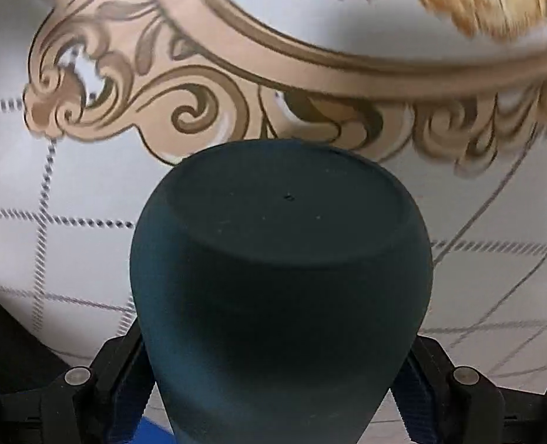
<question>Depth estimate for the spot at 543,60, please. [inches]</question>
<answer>4.0</answer>
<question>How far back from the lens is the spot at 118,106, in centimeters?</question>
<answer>12.4</answer>
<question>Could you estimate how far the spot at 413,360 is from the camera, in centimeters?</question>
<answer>8.5</answer>
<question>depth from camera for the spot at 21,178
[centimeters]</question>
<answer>14.3</answer>
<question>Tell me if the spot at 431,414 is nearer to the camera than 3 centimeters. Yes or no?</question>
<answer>no</answer>
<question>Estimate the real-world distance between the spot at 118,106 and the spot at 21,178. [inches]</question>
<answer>2.7</answer>
